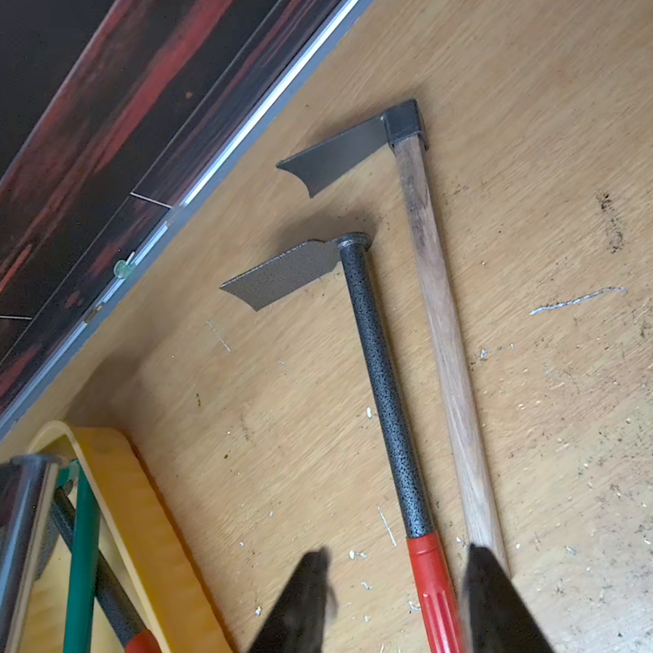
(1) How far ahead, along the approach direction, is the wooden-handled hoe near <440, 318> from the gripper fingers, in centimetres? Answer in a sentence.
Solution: Depth-wise, along the approach, the wooden-handled hoe near <440, 318> lies in front of the fingers by 24.3 centimetres.
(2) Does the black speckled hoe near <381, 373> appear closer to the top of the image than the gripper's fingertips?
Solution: Yes.
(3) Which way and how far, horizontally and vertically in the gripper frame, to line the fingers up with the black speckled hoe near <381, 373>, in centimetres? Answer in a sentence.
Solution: Aligning the claw with the black speckled hoe near <381, 373> in the gripper frame takes 0.5 centimetres left and 9.8 centimetres down.
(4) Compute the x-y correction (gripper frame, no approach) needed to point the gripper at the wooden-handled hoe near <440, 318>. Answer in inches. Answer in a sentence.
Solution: To line the gripper up with the wooden-handled hoe near <440, 318> in its own frame, it should move 1.6 inches right and 2.2 inches down.
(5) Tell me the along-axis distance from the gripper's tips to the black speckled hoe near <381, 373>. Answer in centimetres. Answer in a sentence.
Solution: Depth-wise, along the approach, the black speckled hoe near <381, 373> lies in front of the fingers by 23.4 centimetres.
